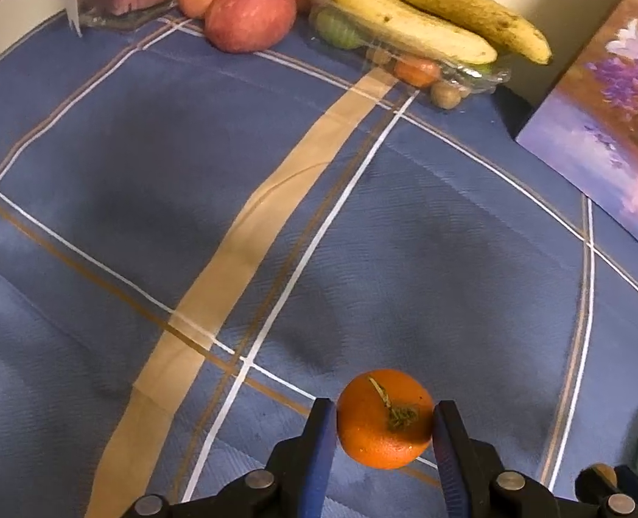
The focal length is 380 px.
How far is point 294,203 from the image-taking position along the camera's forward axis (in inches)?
8.68

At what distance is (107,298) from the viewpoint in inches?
6.89

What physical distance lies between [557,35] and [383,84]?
200 millimetres

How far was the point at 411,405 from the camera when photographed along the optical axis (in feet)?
0.368

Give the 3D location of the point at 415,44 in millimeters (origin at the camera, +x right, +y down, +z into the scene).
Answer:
(70, -178, 262)

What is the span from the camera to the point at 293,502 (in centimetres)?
6.5

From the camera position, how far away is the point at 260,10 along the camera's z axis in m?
0.253

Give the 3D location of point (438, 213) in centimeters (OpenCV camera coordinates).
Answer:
(7.8, -3.2, 23.9)

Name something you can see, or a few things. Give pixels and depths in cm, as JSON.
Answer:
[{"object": "back edge stand bananas", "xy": [423, 10], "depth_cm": 27.7}, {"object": "orange tangerine", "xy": [385, 418], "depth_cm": 11.1}, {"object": "blue plaid cloth", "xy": [192, 187], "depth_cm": 21.4}]

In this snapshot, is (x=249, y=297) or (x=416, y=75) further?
(x=416, y=75)

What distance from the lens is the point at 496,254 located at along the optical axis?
0.234 metres

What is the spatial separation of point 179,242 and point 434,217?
159 mm

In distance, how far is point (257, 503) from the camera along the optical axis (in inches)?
2.52

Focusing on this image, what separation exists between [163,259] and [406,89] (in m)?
0.247

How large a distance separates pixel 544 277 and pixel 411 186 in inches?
4.65

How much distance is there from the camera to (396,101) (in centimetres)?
29.0

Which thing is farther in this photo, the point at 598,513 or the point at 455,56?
the point at 455,56
